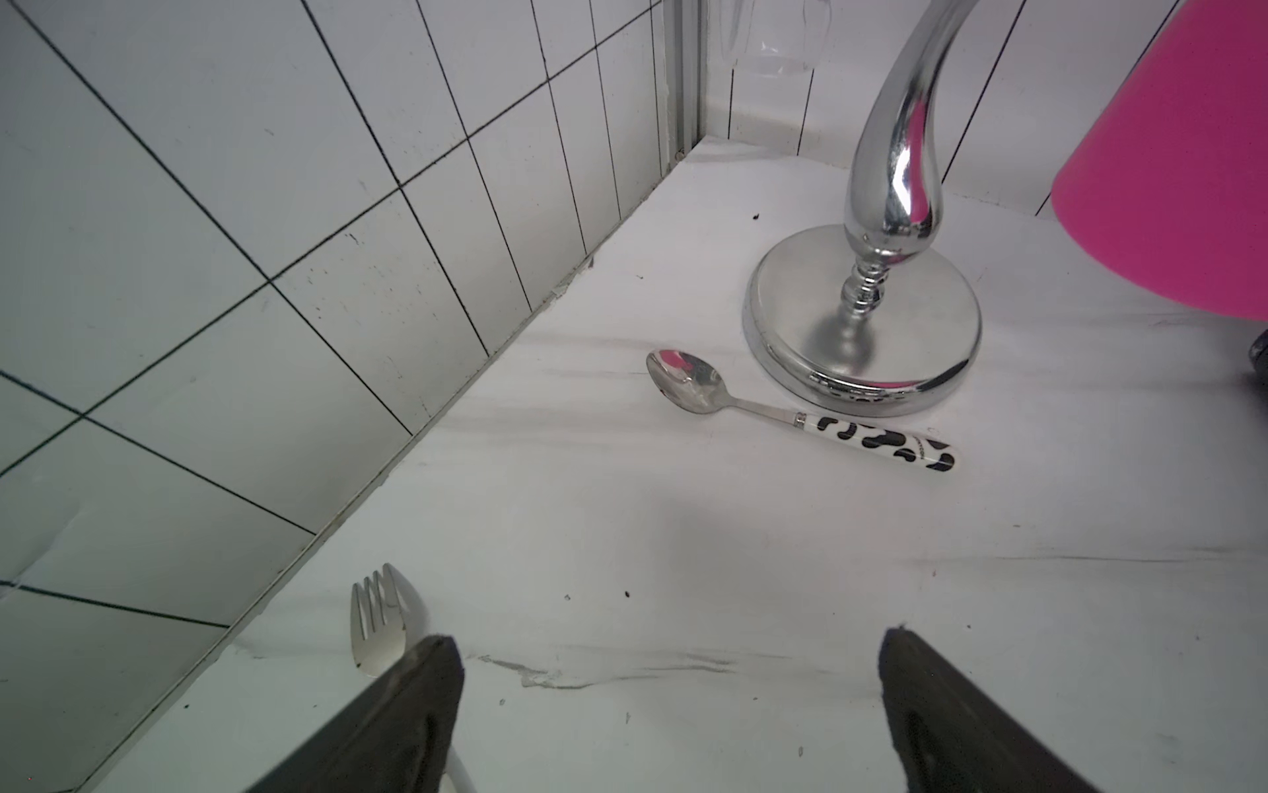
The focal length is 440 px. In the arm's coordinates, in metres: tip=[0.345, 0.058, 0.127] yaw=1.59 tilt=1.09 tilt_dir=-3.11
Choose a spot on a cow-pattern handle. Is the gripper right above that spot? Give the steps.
Cow-pattern handle: at (866, 437)
Where the gripper would land: (658, 695)
Gap right in the image ~ 0.119 m
Gap up in the image ~ 0.115 m
Image right, in the arm's axes = (cos(yaw), sin(yaw)) = (cos(1.59), sin(1.59)) = (-0.019, 1.000)
Image up, in the arm's axes = (-sin(yaw), cos(yaw)) = (-1.000, -0.019)
Move = gap right * image right + gap up * image up = 0.119 * (-0.019, 1.000) + 0.115 * (-1.000, -0.019) = (-0.117, 0.117) m
Goal = tip + move = (0.345, 0.058) + (-0.117, 0.117) = (0.228, 0.175) m
Distance to move = sqrt((-0.117)**2 + 0.117**2) = 0.165 m
Lined up (within 0.02 m)? 0.165 >= 0.02, so no
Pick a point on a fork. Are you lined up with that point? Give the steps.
Fork: at (375, 624)
Where the gripper would land: (658, 695)
Gap right in the image ~ -0.140 m
Gap up in the image ~ 0.029 m
Image right, in the arm's axes = (cos(yaw), sin(yaw)) = (cos(1.59), sin(1.59)) = (-0.019, 1.000)
Image up, in the arm's axes = (-sin(yaw), cos(yaw)) = (-1.000, -0.019)
Move = gap right * image right + gap up * image up = -0.140 * (-0.019, 1.000) + 0.029 * (-1.000, -0.019) = (-0.026, -0.141) m
Goal = tip + move = (0.345, 0.058) + (-0.026, -0.141) = (0.319, -0.083) m
Distance to move = sqrt((-0.026)**2 + (-0.141)**2) = 0.143 m
Lined up (within 0.02 m)? 0.143 >= 0.02, so no
